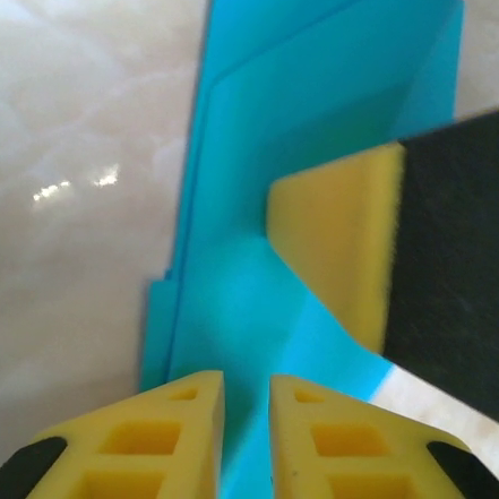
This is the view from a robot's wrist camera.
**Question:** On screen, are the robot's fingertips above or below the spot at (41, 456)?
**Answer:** above

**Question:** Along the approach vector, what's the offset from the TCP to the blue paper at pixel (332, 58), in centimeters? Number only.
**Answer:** 5.1

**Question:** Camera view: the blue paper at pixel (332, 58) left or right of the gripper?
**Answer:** right

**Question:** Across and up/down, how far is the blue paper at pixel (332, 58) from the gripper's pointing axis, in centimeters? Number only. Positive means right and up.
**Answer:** [2.1, 6.2]

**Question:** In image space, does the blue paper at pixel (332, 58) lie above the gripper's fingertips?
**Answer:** yes

